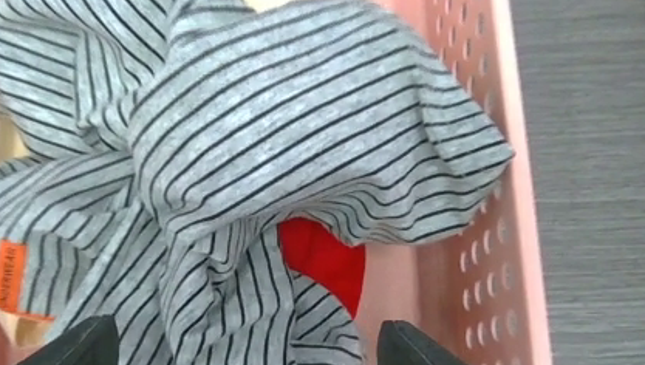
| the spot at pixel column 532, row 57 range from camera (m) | 0.322 |
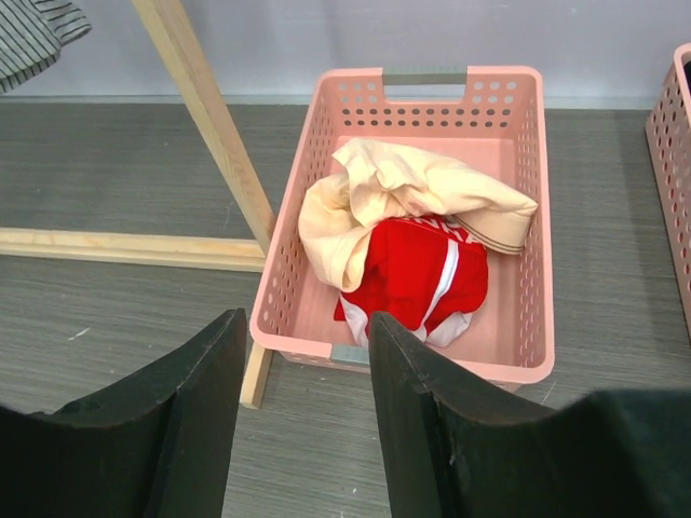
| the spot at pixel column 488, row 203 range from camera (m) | 0.372 |
